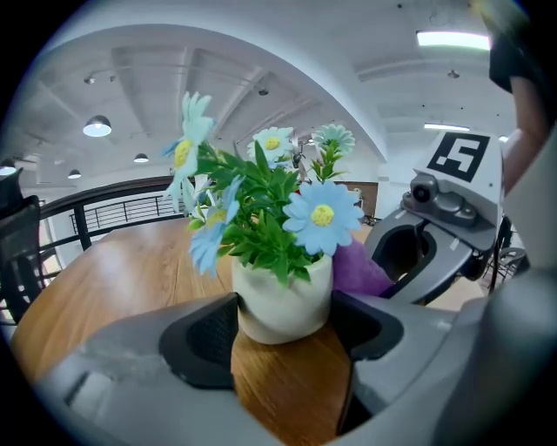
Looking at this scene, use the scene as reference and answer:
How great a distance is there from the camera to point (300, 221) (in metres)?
0.083

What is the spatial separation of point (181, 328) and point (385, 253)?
0.574 feet

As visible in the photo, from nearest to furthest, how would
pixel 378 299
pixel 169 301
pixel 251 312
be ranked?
pixel 378 299 → pixel 251 312 → pixel 169 301

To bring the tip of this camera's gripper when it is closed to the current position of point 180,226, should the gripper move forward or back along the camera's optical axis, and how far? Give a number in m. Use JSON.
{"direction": "forward", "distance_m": 0.339}

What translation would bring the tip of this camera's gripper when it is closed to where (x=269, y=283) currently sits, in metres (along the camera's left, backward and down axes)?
(0.017, 0.016, -0.010)

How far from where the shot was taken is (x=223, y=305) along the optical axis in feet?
0.278

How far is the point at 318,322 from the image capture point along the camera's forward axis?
10.8cm

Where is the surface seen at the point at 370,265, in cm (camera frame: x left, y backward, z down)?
(-6.8, -8.8, 3.0)

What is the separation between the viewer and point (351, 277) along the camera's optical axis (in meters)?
0.088

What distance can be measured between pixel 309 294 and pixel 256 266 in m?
0.048

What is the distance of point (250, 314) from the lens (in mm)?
103

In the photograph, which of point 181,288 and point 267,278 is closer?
point 267,278

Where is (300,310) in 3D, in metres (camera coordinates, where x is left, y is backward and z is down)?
(-0.016, -0.097, 0.070)

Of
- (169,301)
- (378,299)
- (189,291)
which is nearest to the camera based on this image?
(378,299)

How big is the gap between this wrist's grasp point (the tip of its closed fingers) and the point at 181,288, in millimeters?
162

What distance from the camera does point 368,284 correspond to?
85mm

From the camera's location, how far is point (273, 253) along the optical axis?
0.313 feet

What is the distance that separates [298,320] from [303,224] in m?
0.084

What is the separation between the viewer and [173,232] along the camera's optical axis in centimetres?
38.1

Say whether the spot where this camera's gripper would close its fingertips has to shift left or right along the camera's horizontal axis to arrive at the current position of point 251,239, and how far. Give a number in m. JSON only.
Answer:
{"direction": "left", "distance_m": 0.030}

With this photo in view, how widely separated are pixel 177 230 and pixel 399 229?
0.572m

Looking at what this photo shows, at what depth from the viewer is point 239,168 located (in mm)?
92

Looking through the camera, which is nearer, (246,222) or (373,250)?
(246,222)

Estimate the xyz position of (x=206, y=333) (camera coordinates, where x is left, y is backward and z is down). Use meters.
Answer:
(0.046, -0.061, 0.066)

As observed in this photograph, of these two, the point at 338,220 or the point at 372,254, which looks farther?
the point at 372,254

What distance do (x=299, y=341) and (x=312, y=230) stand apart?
11.5cm
